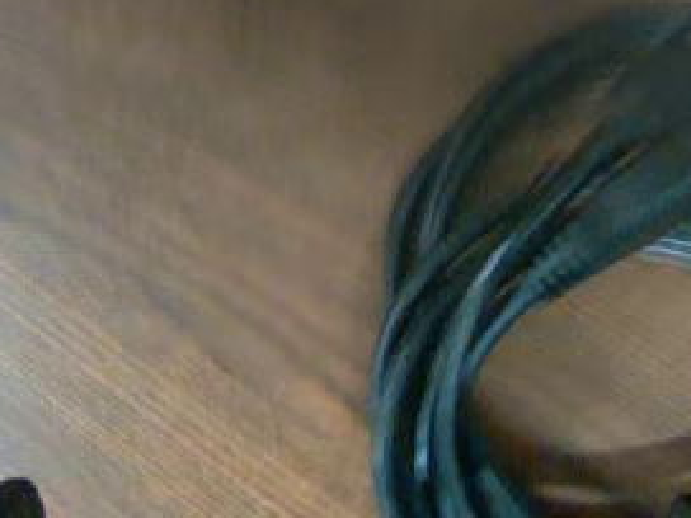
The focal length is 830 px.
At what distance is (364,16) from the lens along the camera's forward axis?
20.7 cm

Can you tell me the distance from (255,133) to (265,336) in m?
0.051

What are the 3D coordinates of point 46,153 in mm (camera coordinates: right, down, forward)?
(-77, -27, 213)

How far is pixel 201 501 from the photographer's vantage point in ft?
0.652

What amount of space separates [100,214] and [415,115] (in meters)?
0.083

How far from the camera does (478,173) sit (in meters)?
0.199

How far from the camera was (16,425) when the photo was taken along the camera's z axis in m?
0.207

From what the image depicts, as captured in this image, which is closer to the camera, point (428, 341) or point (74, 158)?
point (428, 341)

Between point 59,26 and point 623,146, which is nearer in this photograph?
point 623,146

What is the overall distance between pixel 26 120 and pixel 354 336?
103mm

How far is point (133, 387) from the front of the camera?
20.4cm

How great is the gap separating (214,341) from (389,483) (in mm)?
54

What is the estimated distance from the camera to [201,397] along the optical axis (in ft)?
0.661

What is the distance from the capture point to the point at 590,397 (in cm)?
19.0

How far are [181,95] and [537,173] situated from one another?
92 mm

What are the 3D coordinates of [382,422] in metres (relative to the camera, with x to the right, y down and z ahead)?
(0.008, 0.037, 0.188)

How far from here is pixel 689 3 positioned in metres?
0.198

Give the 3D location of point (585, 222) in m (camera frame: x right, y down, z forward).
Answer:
(0.055, -0.009, 0.189)

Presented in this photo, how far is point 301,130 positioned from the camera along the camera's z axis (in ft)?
0.675

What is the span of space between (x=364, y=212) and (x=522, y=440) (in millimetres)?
65
